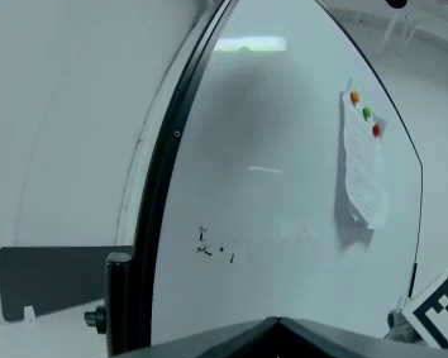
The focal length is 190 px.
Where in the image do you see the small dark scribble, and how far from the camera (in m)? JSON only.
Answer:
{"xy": [213, 248], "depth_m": 0.183}

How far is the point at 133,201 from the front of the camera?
102.7cm

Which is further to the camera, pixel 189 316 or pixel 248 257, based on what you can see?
pixel 248 257

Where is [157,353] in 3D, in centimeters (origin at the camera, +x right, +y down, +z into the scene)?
(-3.1, 6.6, 5.7)

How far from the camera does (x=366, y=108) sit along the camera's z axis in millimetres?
375

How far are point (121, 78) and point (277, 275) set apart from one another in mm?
1176

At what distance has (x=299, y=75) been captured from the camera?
0.27 m

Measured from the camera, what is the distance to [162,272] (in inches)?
6.26

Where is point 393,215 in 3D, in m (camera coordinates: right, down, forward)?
(0.506, 0.090, 0.428)

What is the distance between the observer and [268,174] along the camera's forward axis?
0.23 metres

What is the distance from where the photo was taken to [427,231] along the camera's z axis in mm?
796

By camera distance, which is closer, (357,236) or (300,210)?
(300,210)

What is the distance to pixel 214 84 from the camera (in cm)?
20.8

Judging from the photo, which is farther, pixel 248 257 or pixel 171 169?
pixel 248 257

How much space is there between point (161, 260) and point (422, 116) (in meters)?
1.96

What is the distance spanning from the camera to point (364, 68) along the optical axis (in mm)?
415

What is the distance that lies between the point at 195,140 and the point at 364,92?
1.471ft

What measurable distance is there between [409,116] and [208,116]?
1.76m
